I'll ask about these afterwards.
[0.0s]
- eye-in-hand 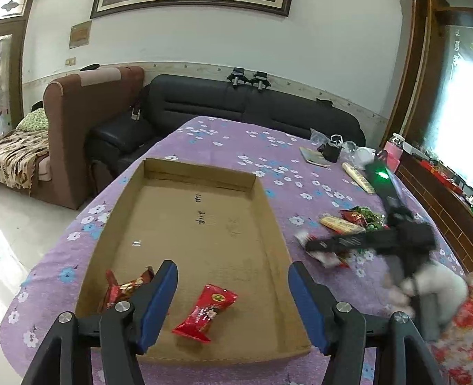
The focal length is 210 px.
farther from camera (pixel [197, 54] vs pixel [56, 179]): pixel [197, 54]
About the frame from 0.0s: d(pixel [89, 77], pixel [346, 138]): 1.916 metres
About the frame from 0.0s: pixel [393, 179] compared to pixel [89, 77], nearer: pixel [393, 179]
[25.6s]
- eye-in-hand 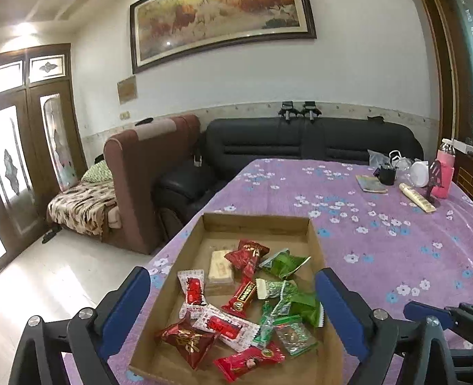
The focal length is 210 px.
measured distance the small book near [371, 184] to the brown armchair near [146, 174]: 1.297 metres
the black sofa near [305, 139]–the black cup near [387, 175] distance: 0.999 metres
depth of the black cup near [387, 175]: 0.546 metres
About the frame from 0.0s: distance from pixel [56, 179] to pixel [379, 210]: 1.670 metres
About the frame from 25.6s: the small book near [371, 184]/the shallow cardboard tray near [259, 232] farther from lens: the small book
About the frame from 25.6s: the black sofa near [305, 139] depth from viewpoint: 1.488 metres
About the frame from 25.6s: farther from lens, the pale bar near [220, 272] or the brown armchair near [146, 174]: the brown armchair
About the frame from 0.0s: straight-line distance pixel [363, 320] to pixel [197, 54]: 1.946 metres
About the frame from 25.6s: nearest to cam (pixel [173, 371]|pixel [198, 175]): pixel [173, 371]
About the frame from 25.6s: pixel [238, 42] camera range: 1.542 metres
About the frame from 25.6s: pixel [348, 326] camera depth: 0.068 metres
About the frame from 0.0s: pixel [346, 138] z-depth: 1.548 metres
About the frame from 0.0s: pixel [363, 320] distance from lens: 0.060 metres
